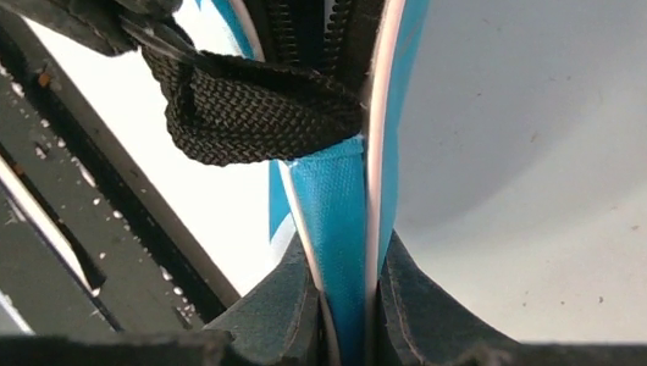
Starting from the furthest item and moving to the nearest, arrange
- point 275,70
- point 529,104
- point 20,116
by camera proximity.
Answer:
point 20,116, point 529,104, point 275,70

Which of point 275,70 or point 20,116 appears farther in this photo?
point 20,116

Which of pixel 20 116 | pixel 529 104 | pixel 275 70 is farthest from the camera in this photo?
pixel 20 116

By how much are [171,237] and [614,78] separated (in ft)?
0.96

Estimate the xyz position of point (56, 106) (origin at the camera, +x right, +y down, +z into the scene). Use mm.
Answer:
(-182, -52, 370)

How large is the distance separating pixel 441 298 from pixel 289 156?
1.42 inches

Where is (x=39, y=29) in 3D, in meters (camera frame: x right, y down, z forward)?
(-0.191, -0.103, 0.363)

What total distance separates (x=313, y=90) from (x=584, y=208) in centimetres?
25.5

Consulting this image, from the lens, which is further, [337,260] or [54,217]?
[54,217]

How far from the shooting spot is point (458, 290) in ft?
1.04

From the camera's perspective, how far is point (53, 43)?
1.190 ft

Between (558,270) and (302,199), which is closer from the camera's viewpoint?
(302,199)

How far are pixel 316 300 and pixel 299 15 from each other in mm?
49

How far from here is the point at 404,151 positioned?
0.31 meters

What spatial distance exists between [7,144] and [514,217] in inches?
13.69

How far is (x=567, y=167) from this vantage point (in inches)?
11.32

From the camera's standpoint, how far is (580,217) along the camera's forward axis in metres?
0.29

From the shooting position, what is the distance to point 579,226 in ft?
0.95

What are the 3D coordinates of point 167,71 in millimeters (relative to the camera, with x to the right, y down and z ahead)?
(-23, -17, 81)

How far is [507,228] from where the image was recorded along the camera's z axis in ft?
0.99

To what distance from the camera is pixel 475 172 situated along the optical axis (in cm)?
30.1

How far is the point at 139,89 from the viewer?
1.152 ft

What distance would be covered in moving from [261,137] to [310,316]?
3.0 centimetres
